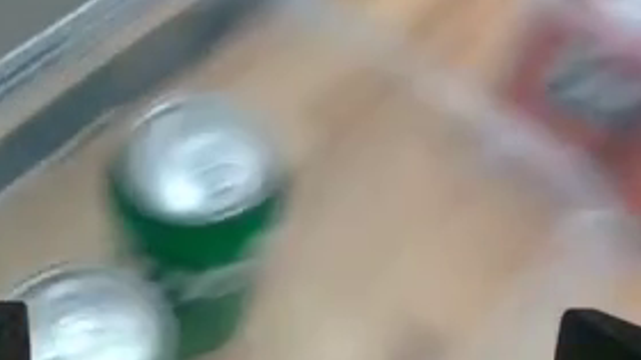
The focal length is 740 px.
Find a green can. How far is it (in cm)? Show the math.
Location: (195, 175)
Edges: (132, 258), (283, 171)
Span in pixels = sqrt((283 - 132)^2 + (258 - 171)^2) = 174 px
True span: about 6.0 cm
Distance from the camera = focal length * true span / span in pixels = 740 * 6.0 / 174 = 25.5 cm
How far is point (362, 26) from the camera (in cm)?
47.3
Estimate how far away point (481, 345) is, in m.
0.37
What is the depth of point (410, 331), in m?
0.37
